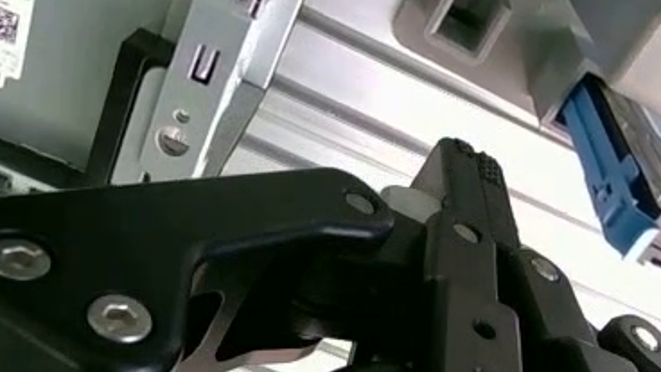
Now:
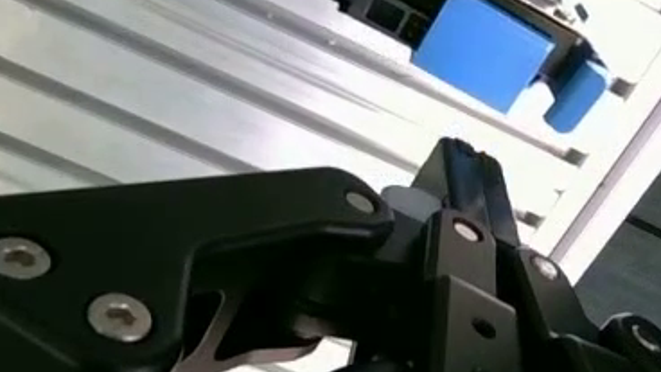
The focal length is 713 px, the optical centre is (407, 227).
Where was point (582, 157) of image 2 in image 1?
out of view
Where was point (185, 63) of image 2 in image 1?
hidden
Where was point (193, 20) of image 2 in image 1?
hidden
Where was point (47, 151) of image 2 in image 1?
hidden
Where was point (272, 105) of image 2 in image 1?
hidden
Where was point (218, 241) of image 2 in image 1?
on the gripper
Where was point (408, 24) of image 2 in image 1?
out of view
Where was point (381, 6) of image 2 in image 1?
out of view
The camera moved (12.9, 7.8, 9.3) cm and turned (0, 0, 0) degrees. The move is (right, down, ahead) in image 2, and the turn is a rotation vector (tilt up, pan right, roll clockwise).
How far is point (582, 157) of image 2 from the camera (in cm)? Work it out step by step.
In image 1: out of view, so can't triangulate
Depth ≈ 34.9 cm
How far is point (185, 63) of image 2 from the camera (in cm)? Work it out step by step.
In image 1: hidden, so can't triangulate
Depth ≈ 32.9 cm
